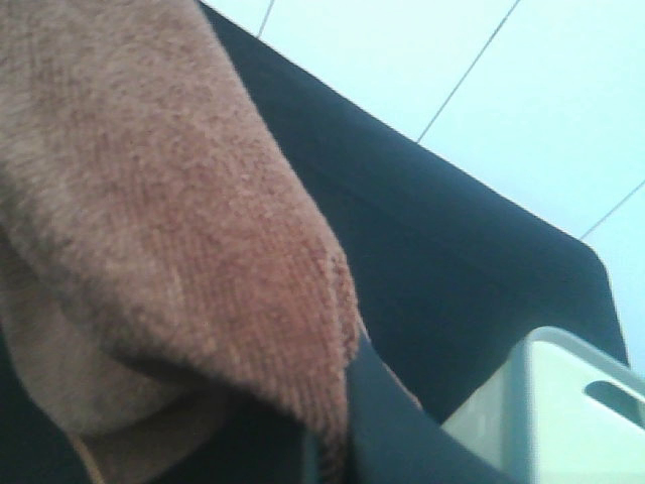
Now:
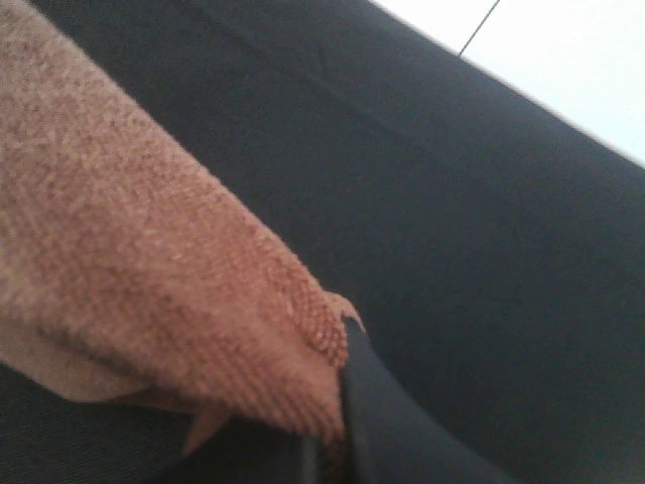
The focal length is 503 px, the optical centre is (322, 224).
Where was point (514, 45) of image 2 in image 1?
[440, 137]
